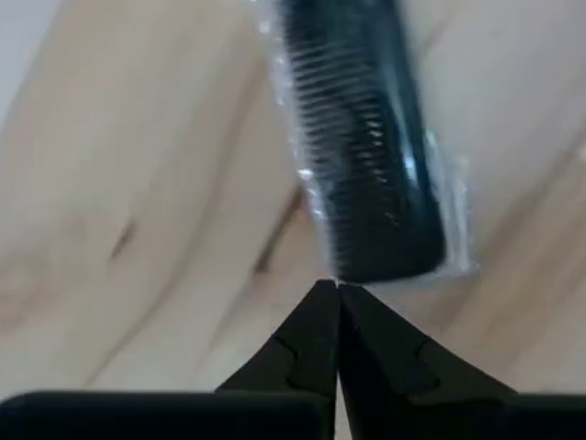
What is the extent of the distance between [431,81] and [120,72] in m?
0.080

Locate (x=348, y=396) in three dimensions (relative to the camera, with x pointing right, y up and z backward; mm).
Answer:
(11, -35, -89)

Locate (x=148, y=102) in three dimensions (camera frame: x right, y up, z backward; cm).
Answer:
(-3.8, 3.1, -11.9)

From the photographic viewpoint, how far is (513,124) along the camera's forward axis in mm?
112

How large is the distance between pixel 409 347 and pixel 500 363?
0.065 metres

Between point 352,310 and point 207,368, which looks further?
point 207,368

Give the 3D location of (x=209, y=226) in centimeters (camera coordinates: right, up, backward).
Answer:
(-2.2, -0.2, -12.3)

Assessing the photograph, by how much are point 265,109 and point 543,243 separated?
7.8 centimetres

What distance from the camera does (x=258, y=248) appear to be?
122mm

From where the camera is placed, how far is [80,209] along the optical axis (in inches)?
4.92

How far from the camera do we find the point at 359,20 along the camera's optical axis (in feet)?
0.356

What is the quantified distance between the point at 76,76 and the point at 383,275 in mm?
96

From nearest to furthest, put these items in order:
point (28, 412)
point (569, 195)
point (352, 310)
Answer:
1. point (28, 412)
2. point (352, 310)
3. point (569, 195)

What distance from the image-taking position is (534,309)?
0.387ft

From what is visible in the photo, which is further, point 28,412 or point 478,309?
point 478,309

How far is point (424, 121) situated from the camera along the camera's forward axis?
11.4 cm

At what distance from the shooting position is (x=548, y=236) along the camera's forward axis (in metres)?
0.115

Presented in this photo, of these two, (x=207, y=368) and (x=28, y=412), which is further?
(x=207, y=368)

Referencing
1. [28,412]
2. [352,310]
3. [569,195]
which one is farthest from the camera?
[569,195]

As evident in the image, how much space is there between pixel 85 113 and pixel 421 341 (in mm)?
102

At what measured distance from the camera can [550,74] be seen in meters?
0.110

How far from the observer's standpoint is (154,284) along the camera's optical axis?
126 millimetres

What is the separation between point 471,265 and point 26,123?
0.125 meters
